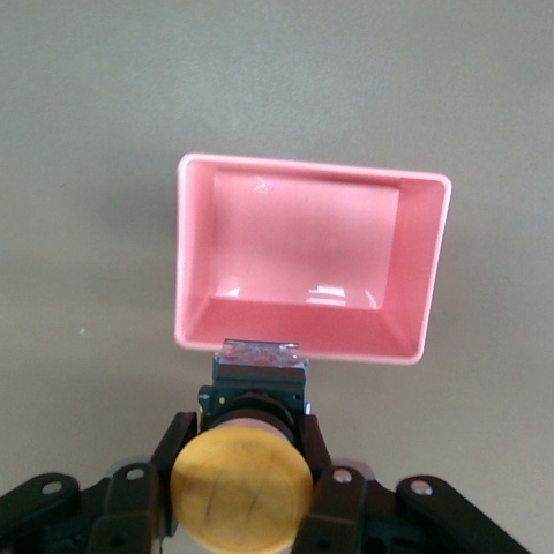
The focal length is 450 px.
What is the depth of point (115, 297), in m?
0.322
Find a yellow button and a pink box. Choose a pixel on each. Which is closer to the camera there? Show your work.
Yellow button: pixel (241, 481), depth ~ 11.5 cm
Pink box: pixel (311, 254), depth ~ 31.3 cm
Compare the depths: 11.5 < 31.3
Closer to the camera: yellow button
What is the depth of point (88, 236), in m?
0.311
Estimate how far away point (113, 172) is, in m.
0.300
